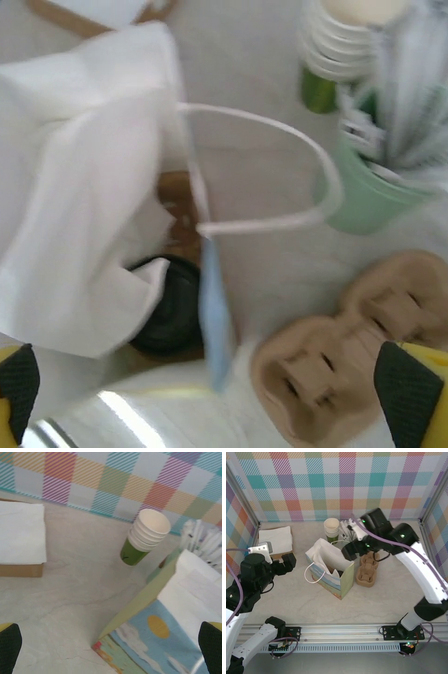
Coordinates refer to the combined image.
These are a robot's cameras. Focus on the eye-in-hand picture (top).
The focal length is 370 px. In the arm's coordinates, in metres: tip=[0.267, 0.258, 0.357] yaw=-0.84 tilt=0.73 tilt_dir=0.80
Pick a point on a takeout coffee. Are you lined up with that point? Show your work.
Takeout coffee: pixel (170, 309)
Spot straight below the gripper: (217, 345)
Error right in the picture: about -0.044 m
Error up in the picture: about 0.022 m
Picture right, in the arm's axes = (cos(yaw), sin(yaw)) = (cos(-0.84), sin(-0.84)) = (0.667, -0.745)
Picture up, in the arm's axes = (-sin(yaw), cos(yaw)) = (0.745, 0.667)
Move = error right * picture right + error up * picture up = -0.044 * (0.667, -0.745) + 0.022 * (0.745, 0.667) = (-0.013, 0.047) m
Target = tip + move = (0.267, 0.258) + (-0.013, 0.047) = (0.254, 0.305) m
Length of the move = sqrt((-0.013)^2 + 0.047^2) = 0.049 m
Lined up (within 0.02 m)? 0.049 >= 0.02, so no
